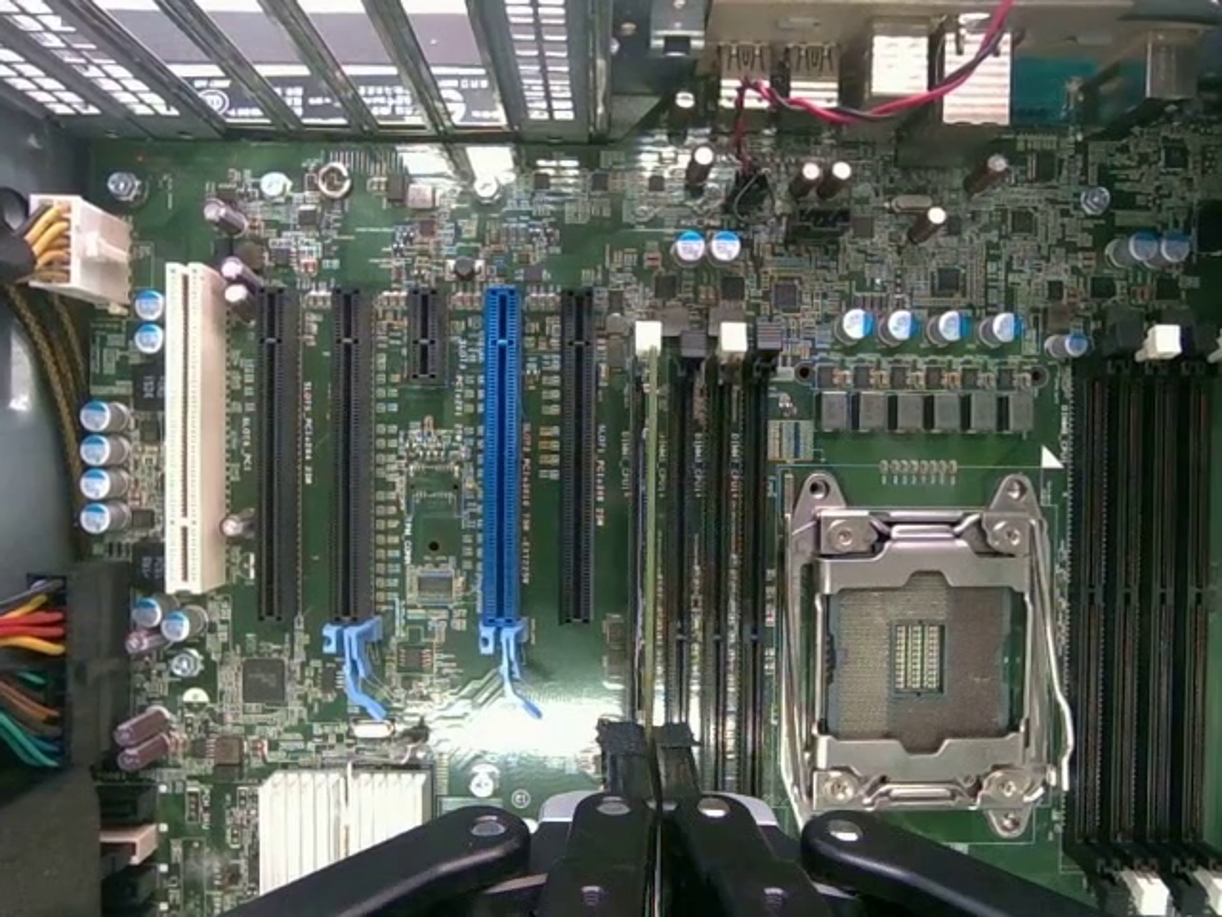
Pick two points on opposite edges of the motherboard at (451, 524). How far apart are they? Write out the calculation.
Real size ≈ 27.3 cm
Endpoints: (98, 530), (1088, 515)
Size in pixels = √((1088 − 98)² + (530 − 515)²) = 990 px
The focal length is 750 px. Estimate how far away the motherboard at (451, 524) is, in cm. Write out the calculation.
Depth = focal length × real size ÷ size in pixels = 750 × 27.3 ÷ 990 = 20.7 cm
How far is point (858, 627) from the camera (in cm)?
20.8
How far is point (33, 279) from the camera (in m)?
0.180
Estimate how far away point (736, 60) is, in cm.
19.2
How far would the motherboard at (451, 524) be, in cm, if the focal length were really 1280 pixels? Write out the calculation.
Depth = focal length × real size ÷ size in pixels = 1280 × 27.3 ÷ 990 = 35.3 cm
